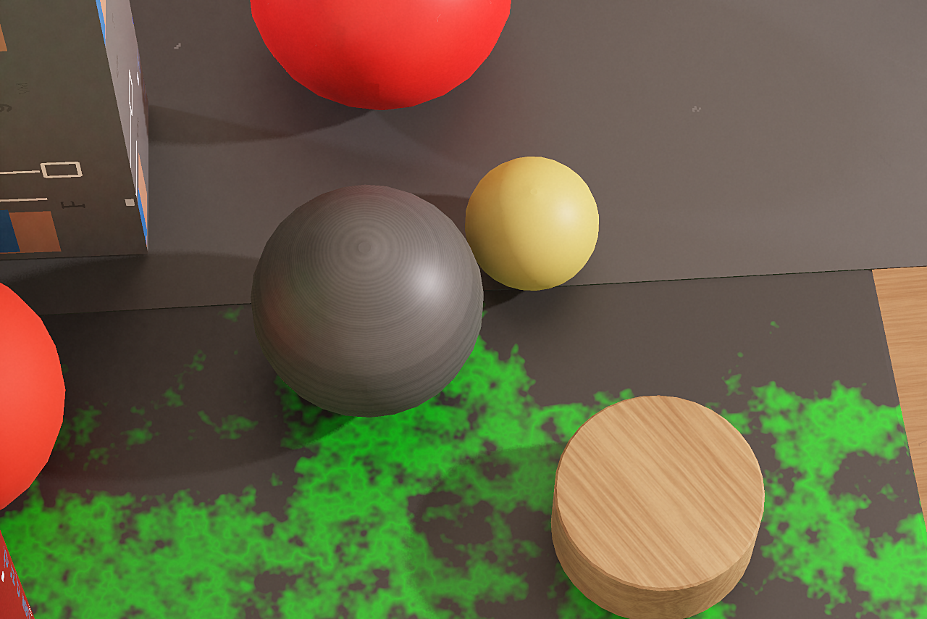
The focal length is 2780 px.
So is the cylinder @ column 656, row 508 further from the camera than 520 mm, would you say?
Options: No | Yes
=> Yes
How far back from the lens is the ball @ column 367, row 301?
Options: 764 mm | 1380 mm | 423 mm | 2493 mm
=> 764 mm
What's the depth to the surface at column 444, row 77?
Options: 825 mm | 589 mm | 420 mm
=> 825 mm
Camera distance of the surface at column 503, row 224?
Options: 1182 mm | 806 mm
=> 806 mm
